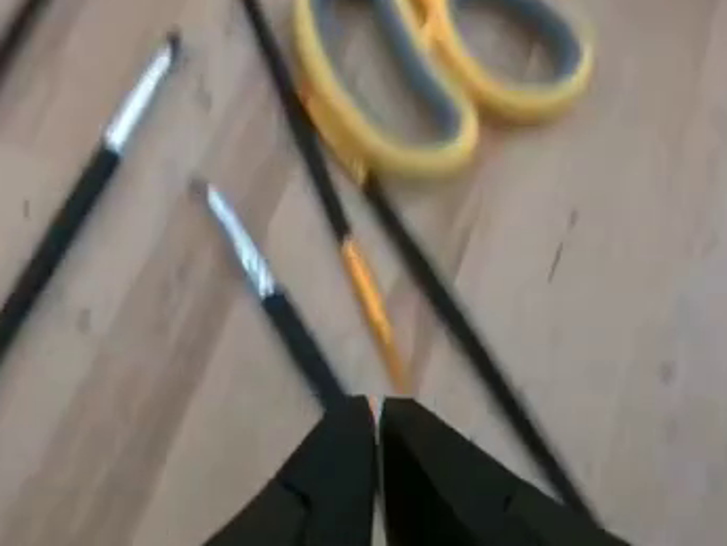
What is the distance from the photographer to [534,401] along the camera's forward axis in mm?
161

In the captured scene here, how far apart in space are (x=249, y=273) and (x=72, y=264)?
0.042 m

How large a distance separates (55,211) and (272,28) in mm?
77

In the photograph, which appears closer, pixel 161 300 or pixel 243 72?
pixel 161 300

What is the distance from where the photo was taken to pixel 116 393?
147 mm

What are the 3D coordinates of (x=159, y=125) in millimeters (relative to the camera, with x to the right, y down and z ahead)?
(-53, -38, 172)

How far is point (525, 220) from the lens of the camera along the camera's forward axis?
0.582 ft

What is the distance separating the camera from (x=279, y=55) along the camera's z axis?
0.183 meters

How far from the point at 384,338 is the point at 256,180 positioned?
5.1 cm

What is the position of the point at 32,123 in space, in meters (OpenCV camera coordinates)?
(-0.084, -0.038, 0.167)

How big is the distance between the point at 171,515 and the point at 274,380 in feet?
0.120

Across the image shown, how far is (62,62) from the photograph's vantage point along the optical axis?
17.4cm

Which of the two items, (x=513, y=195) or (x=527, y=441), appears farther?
(x=513, y=195)

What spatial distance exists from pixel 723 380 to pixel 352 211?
0.098m

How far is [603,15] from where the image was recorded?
0.204m

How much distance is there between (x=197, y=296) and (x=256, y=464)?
0.041 m

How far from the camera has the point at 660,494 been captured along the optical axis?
158 millimetres

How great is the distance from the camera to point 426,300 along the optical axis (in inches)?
6.52

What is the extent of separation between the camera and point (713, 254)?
0.182m

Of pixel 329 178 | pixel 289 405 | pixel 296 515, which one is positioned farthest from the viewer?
pixel 329 178

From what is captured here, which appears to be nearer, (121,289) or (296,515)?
(296,515)

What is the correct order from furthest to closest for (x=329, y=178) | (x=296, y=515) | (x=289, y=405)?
(x=329, y=178)
(x=289, y=405)
(x=296, y=515)

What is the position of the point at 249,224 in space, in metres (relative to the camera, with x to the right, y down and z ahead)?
(-0.028, -0.012, 0.166)
